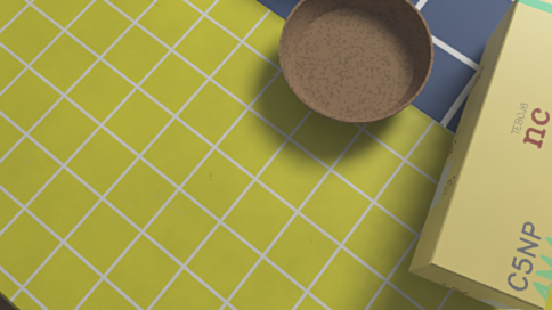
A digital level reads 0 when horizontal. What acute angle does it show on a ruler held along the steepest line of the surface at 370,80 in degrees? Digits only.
0
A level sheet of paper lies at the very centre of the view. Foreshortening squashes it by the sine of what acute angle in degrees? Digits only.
75
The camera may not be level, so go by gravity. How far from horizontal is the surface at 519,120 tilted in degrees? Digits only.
0
